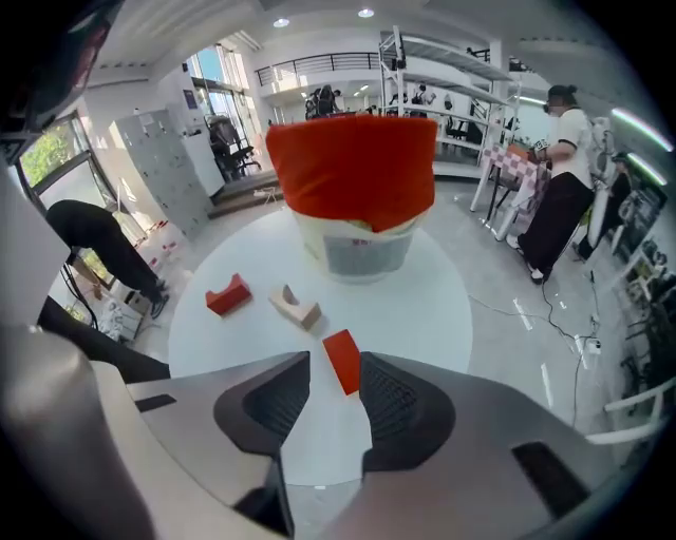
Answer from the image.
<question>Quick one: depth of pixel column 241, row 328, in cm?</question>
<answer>19.1</answer>
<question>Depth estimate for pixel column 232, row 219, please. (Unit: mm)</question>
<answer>1846</answer>
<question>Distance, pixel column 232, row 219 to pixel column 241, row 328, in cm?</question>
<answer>220.7</answer>
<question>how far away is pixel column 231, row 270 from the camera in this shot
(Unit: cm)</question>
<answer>26.2</answer>
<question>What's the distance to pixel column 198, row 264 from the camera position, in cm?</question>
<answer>138.5</answer>
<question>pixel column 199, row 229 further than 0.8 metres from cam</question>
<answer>yes</answer>
